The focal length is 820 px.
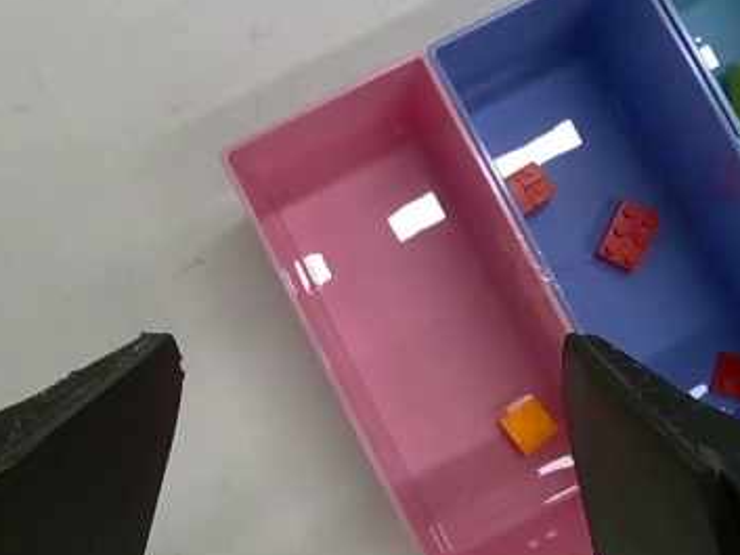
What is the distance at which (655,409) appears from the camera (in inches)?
3.98

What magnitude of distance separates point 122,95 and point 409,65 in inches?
5.44

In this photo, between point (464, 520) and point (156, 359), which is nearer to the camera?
point (156, 359)

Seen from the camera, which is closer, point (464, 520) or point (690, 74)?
point (690, 74)

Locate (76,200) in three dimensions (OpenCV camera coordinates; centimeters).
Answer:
(-11.9, -3.1, 33.6)

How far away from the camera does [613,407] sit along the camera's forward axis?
0.372ft

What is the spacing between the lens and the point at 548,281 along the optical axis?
0.250 metres

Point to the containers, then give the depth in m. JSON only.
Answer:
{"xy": [271, 243], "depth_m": 0.262}

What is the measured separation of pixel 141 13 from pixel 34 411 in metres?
0.272

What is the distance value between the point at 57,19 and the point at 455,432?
0.235 meters

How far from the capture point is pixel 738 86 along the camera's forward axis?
30.4 centimetres

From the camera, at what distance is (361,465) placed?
12.51 inches

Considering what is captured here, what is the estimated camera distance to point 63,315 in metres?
0.331

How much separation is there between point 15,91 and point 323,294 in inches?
6.11

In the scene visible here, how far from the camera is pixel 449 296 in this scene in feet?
1.044

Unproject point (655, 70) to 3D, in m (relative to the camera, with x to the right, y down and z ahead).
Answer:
(0.097, -0.071, 0.275)

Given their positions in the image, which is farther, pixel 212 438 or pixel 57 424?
pixel 212 438

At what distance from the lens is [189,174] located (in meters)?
0.334
